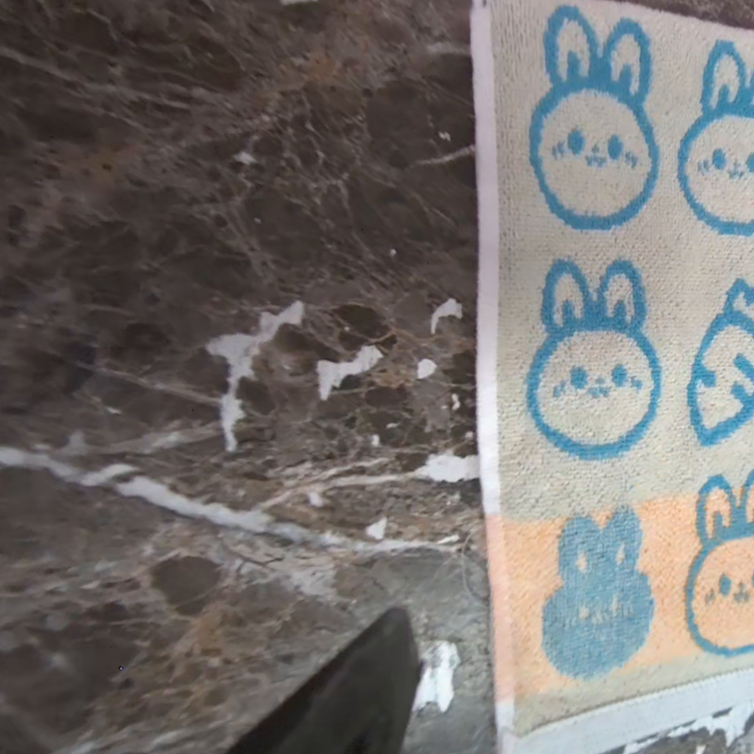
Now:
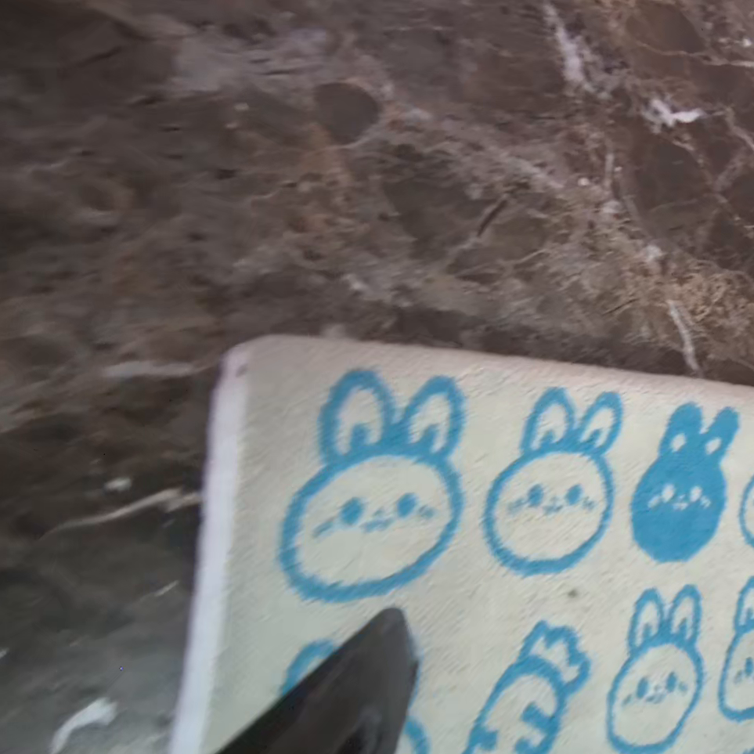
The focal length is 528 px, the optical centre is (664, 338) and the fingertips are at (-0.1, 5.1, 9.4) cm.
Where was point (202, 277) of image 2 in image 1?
out of view
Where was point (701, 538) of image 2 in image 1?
out of view
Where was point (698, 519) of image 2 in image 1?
out of view
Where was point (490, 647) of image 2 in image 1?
[699, 292]
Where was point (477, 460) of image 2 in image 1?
[666, 112]
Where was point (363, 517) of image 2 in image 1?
[584, 149]
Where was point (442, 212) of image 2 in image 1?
out of view
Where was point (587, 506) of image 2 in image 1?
out of view
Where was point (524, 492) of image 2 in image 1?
[708, 153]
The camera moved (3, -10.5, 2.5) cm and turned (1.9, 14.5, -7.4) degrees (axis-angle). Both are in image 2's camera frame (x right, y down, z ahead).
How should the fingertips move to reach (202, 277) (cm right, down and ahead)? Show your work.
Match in image 1: out of view, so can't triangulate
Depth ~ 14.0 cm
Right of the camera = (x - centre x) * depth / focal length = (202 - 664) * 14.0 / 528 = -12.2 cm
Down from the camera = (y - centre y) * depth / focal length = (277 - 338) * 14.0 / 528 = -1.6 cm
From the fingertips = (right, down, depth) - fingertips = (-12.2, -1.6, 14.0) - (-0.1, 5.1, 9.4) = (-12.1, -6.7, 4.6) cm
Between the fingers? no
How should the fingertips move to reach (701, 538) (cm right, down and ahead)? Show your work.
Match in image 1: out of view, so can't triangulate
Depth ~ 23.6 cm
Right of the camera ~ 1.7 cm
Down from the camera ~ 8.3 cm
From the fingertips = (right, down, depth) - fingertips = (1.7, 8.3, 23.6) - (-0.1, 5.1, 9.4) = (1.8, 3.2, 14.2) cm
Between the fingers? no
